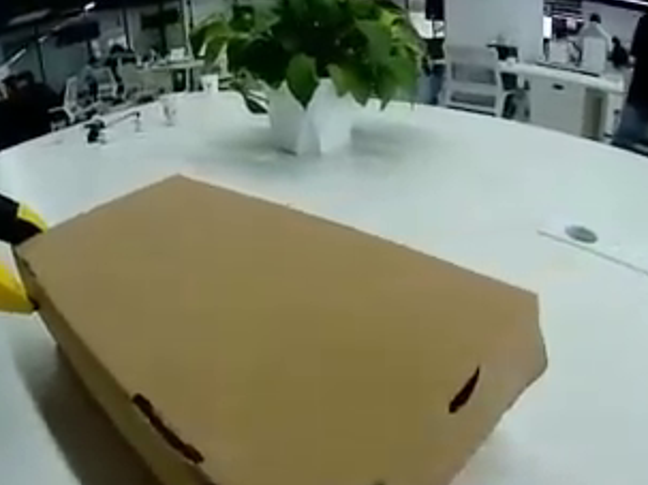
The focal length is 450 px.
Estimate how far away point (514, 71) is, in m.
2.590
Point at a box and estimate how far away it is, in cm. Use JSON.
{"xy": [294, 362], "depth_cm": 15.1}
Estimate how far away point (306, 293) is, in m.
0.184
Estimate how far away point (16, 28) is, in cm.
484.8
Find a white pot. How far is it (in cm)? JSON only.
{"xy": [313, 131], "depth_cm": 69.0}
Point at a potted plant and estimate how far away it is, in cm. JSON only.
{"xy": [309, 45], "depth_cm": 57.7}
